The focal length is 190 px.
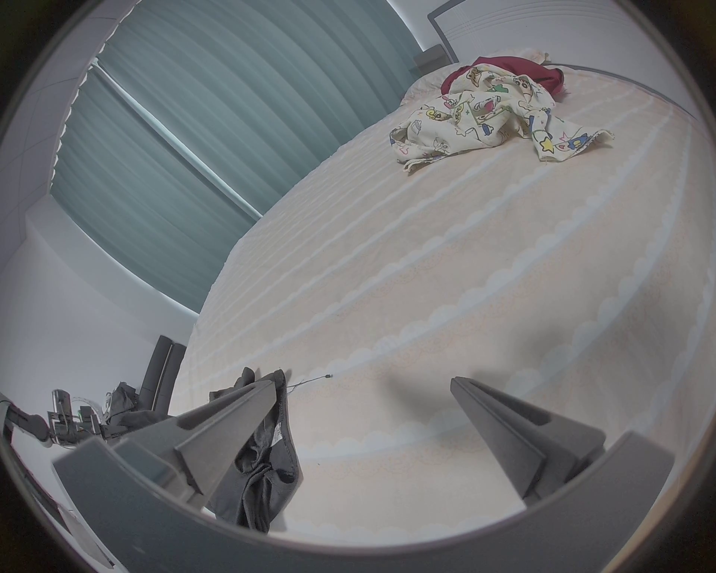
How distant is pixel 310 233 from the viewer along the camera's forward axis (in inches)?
17.43

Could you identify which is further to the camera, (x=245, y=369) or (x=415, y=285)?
(x=245, y=369)

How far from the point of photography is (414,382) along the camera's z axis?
14.1cm

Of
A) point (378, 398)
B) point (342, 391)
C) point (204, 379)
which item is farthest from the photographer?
point (204, 379)

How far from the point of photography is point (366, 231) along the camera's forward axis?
0.980 ft

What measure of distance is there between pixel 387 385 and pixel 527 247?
0.571 feet

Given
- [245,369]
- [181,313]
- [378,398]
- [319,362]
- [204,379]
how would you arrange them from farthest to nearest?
[181,313]
[204,379]
[245,369]
[319,362]
[378,398]

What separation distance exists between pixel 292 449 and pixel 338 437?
0.06 metres

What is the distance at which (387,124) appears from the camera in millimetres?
704

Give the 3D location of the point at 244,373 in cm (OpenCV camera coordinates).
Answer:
(-16.8, 12.9, 24.8)

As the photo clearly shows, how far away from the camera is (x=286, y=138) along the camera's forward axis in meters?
1.11

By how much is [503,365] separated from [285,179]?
162.6 cm

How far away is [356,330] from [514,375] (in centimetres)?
14.9

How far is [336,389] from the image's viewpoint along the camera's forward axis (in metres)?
0.18

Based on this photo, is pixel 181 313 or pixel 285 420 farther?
pixel 181 313

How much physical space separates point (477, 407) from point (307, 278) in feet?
0.99

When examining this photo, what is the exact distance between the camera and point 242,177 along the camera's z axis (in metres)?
1.22

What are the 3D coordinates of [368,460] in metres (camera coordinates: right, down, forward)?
(0.009, 0.138, 0.121)

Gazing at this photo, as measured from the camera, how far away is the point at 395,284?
208 millimetres

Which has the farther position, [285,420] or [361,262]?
[361,262]

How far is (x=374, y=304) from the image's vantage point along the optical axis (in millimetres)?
209

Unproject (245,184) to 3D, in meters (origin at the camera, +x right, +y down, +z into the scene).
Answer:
(-0.871, -0.792, 1.256)

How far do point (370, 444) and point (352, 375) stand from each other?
0.06 m
